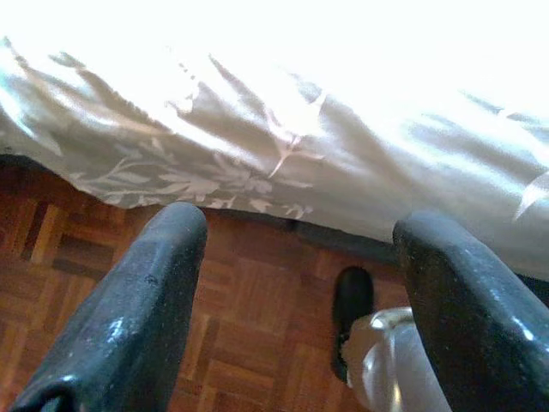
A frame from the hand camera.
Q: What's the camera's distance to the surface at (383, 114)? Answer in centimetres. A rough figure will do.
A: 26
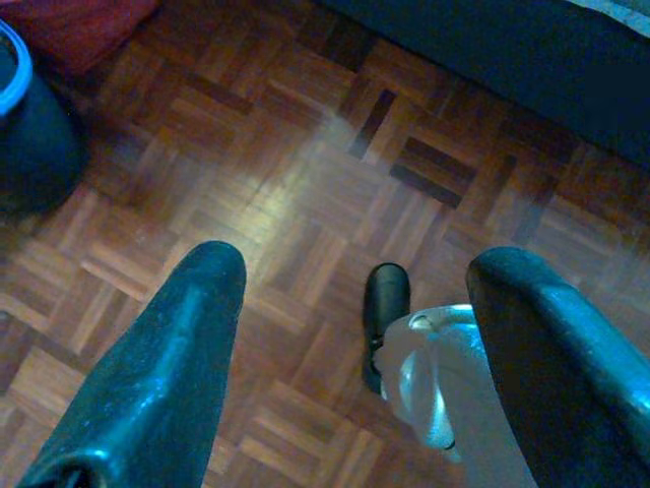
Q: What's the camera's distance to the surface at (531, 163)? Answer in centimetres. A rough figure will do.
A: 67
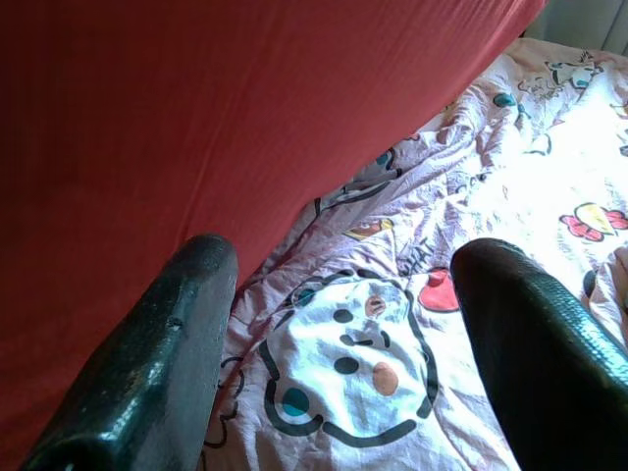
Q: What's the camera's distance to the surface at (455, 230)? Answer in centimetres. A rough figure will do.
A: 50
